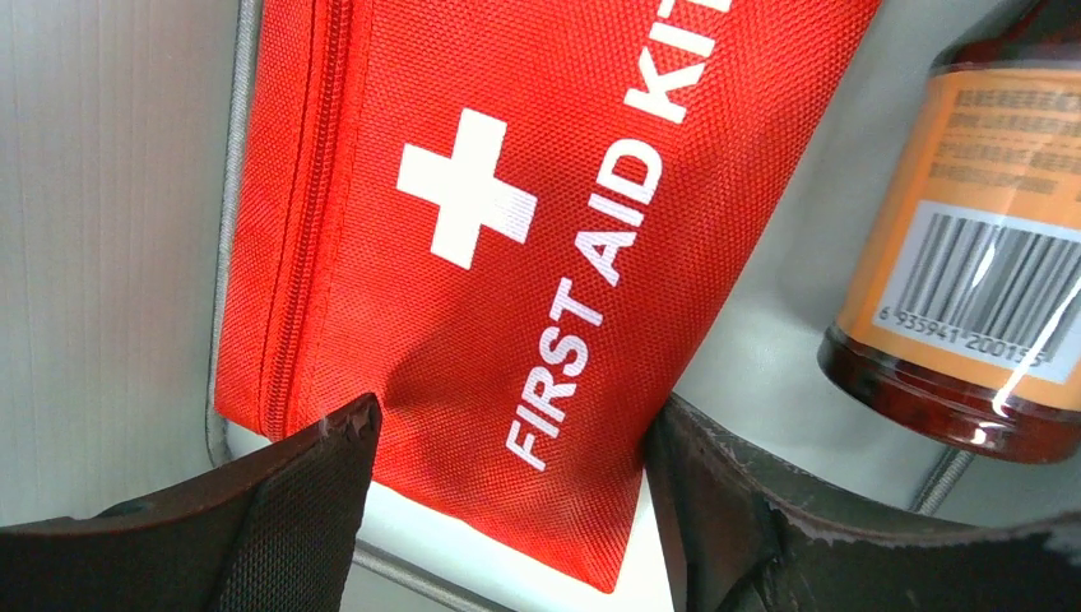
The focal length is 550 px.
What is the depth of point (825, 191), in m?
0.123
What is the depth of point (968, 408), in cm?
9.0
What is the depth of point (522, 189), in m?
0.121
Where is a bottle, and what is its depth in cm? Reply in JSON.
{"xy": [951, 347], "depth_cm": 9.0}
